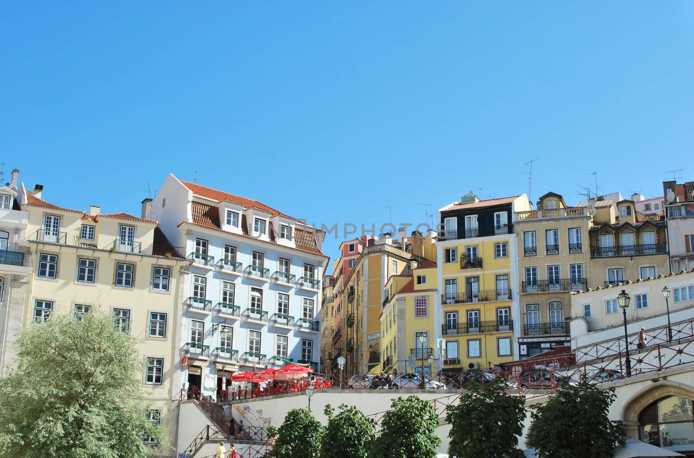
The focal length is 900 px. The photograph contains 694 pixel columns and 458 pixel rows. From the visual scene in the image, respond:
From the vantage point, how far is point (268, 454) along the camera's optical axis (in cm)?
3253

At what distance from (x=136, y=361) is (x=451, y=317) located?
28860 millimetres

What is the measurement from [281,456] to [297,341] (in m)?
26.5

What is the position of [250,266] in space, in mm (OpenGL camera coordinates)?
(-6101, -2396, -57469)

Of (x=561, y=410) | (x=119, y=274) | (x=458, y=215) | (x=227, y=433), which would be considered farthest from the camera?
(x=458, y=215)

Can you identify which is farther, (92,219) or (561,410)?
(92,219)

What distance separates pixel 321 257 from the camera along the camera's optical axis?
6116 cm

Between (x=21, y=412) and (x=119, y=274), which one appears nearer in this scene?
(x=21, y=412)

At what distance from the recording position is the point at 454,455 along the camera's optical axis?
25.9 meters

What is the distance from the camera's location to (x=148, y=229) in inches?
2104

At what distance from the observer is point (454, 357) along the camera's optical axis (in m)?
62.3

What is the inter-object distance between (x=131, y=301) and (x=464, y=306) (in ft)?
77.5

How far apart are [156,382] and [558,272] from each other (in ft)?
91.6

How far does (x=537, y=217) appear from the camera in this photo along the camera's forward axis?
63156 millimetres

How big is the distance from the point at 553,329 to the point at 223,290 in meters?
21.8

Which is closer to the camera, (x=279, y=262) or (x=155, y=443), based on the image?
(x=155, y=443)

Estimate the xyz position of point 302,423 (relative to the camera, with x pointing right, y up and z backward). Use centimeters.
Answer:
(-157, -692, -3222)

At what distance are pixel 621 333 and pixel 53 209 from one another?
103 feet

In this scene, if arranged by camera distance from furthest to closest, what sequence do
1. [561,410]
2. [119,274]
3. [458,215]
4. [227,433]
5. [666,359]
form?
[458,215]
[119,274]
[227,433]
[666,359]
[561,410]

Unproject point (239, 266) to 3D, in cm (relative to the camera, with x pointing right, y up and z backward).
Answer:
(-677, -234, -5688)

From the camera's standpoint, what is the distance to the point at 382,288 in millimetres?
75312

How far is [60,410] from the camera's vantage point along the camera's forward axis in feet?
121

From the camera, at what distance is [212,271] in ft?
182
